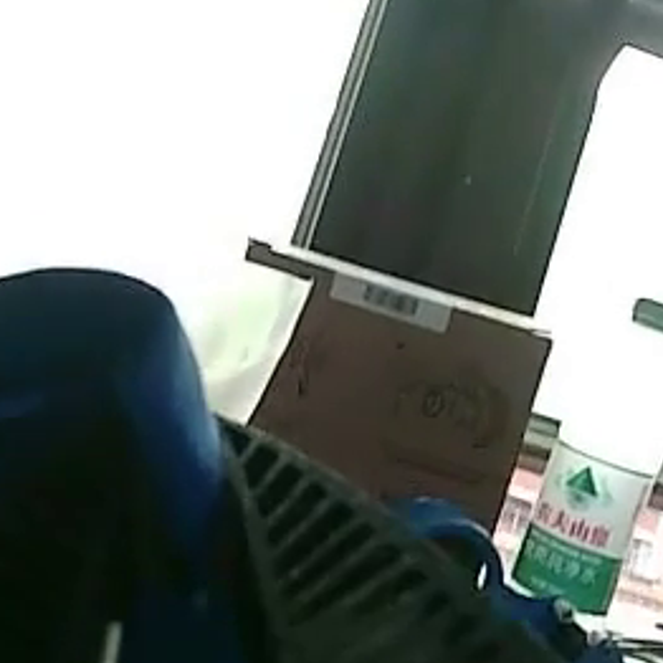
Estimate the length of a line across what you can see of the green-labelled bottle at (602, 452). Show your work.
Real size ≈ 7.4 cm
Endpoints: (555, 443), (661, 465)
Size in the image = √((661 − 555)² + (465 − 443)²) = 108 px
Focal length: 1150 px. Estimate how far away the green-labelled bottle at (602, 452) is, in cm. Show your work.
Depth = focal length × real size ÷ size in the image = 1150 × 7.4 ÷ 108 = 78.8 cm
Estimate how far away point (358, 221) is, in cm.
111.6
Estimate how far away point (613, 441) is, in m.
0.819
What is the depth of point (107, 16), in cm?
112.2
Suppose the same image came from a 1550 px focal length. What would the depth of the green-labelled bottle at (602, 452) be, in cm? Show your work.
Depth = focal length × real size ÷ size in the image = 1550 × 7.4 ÷ 108 = 106.2 cm
